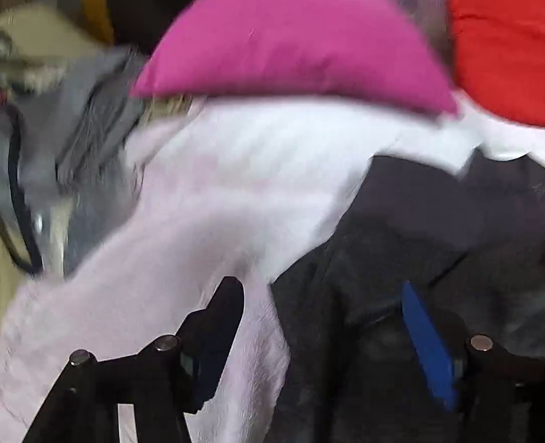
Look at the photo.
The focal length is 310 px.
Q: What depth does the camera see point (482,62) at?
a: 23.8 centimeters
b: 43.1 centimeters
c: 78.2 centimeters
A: b
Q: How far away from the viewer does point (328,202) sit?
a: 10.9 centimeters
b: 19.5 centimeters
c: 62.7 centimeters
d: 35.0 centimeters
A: d
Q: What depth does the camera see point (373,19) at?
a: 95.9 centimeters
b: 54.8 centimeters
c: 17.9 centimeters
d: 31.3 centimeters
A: d
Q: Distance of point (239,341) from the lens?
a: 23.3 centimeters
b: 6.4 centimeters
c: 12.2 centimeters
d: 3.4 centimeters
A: a
